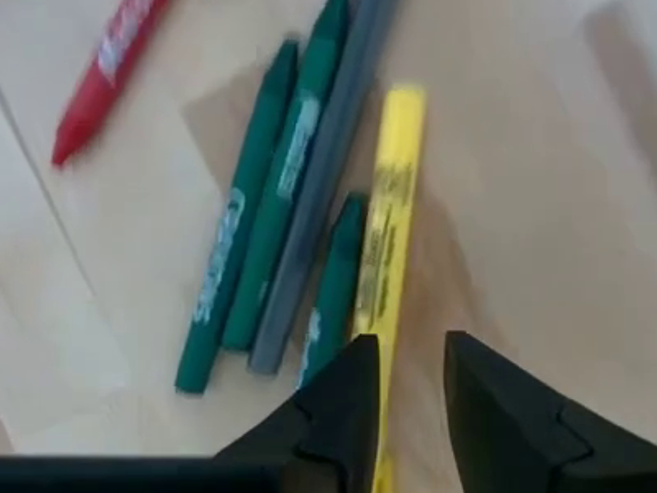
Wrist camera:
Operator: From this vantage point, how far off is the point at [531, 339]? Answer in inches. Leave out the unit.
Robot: 4.7
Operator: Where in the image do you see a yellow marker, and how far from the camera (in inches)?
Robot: [395, 198], 4.6 inches
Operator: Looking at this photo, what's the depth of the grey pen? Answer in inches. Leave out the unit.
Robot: 4.8
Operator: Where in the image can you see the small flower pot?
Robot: small flower pot not found
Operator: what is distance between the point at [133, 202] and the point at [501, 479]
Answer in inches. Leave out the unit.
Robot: 4.3
